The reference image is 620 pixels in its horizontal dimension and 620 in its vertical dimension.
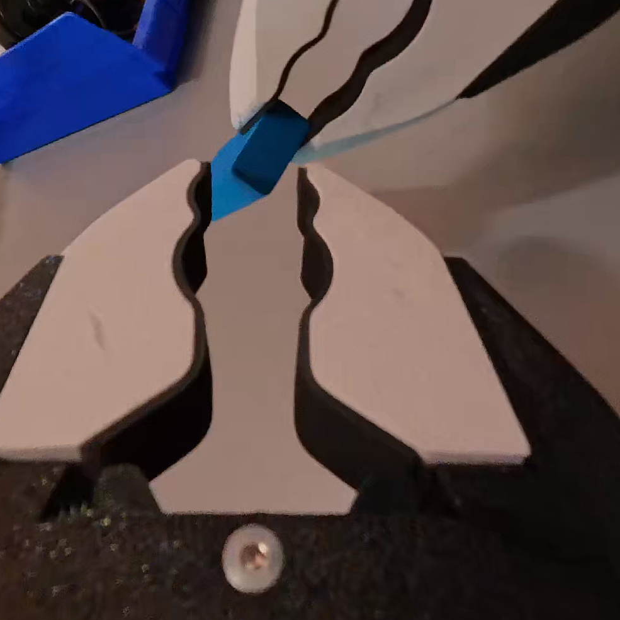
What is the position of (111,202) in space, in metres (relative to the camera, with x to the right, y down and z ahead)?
(-0.157, -0.086, 0.372)

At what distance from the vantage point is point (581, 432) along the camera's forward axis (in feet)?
0.239

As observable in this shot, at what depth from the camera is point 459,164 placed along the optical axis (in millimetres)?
238

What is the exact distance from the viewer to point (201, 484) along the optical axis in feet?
0.854

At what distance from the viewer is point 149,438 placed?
7.0 centimetres

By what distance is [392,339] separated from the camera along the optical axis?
0.267ft

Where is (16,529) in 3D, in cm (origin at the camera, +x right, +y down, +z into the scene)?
(-3.2, 2.3, 5.7)

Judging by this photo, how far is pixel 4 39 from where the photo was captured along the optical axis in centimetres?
32.3

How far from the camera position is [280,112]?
0.483 feet

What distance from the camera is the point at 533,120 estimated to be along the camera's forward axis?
0.743 feet

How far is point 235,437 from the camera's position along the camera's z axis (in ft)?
0.848

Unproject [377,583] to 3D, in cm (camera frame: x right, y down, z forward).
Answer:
(0.6, 2.4, 5.4)
